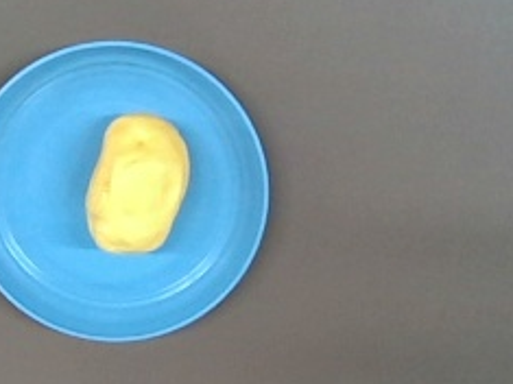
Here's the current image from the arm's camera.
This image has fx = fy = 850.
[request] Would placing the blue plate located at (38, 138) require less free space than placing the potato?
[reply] No
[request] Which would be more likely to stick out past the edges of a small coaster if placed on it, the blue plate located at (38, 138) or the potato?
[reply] The blue plate
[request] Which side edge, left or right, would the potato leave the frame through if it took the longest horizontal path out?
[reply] Right
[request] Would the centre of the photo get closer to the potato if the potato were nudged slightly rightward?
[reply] Yes
